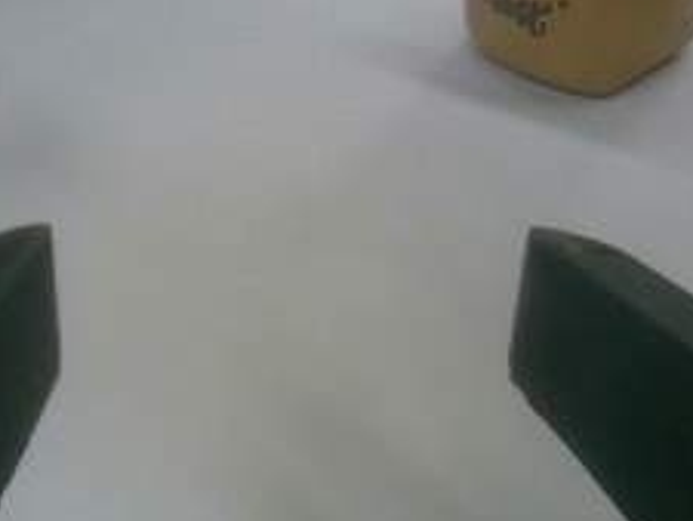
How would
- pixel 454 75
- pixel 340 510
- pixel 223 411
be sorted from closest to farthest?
pixel 340 510 < pixel 223 411 < pixel 454 75

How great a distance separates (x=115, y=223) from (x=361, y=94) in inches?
4.70

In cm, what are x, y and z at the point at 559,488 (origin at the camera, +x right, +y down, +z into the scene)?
(5.0, 5.5, 17.6)

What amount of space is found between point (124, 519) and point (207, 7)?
285 mm

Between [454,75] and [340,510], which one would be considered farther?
[454,75]

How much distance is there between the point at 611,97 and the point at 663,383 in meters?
0.21

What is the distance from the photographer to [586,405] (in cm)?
9.3

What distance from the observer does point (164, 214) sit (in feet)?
0.84

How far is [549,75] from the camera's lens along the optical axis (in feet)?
0.88

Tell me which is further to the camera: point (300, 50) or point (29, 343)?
point (300, 50)

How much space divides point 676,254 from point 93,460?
18.3 centimetres

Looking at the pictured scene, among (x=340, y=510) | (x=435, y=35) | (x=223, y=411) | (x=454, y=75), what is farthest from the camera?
(x=435, y=35)

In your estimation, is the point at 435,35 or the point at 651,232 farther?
the point at 435,35

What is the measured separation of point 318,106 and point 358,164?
0.04m

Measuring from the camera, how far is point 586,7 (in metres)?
0.24

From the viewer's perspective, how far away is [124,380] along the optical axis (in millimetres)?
206

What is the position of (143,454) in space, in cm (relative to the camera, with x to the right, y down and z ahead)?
(-5.9, 5.6, 18.9)

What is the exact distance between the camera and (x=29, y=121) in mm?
311

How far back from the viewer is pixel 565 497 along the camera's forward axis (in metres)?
0.17

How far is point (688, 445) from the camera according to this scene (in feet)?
0.26

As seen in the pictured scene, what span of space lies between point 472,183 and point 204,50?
165mm

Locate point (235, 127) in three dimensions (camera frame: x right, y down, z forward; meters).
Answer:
(-0.049, -0.058, 0.286)

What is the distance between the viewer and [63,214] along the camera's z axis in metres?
0.26
